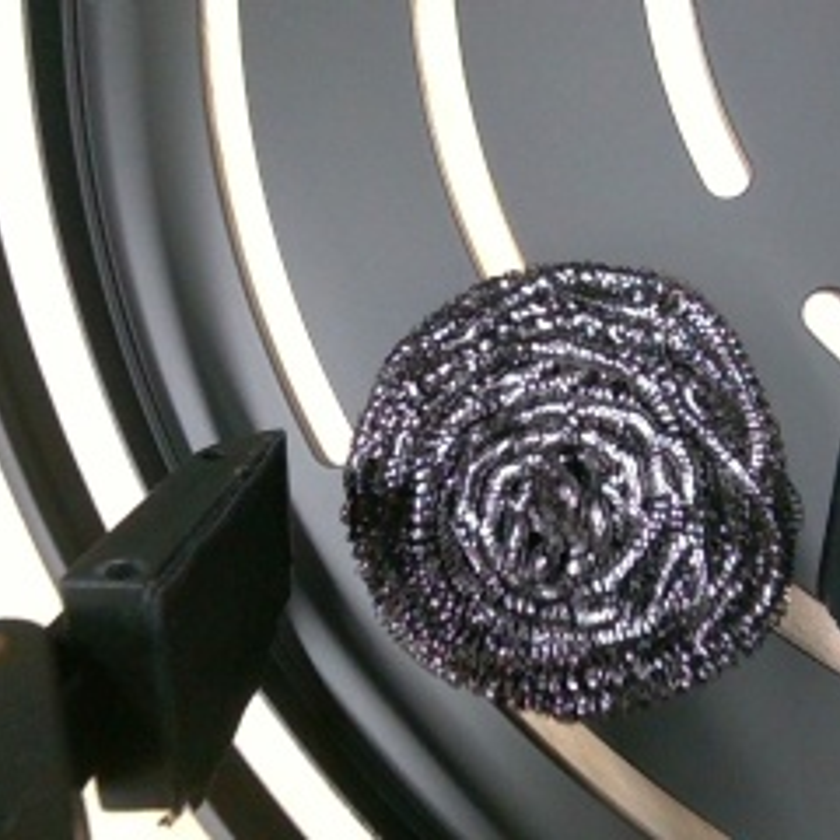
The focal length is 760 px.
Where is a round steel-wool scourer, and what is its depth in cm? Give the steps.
Pixel: (575, 488)
Edges: (502, 278), (629, 704)
Span in pixels = √((629 − 502)² + (704 − 278)²) = 445 px
Actual span ≈ 5.5 cm
Distance = focal length × actual span / span in pixels = 760 × 5.5 / 445 = 9.4 cm
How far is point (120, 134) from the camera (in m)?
0.143
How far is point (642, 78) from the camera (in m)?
0.129
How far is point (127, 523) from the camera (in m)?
0.074
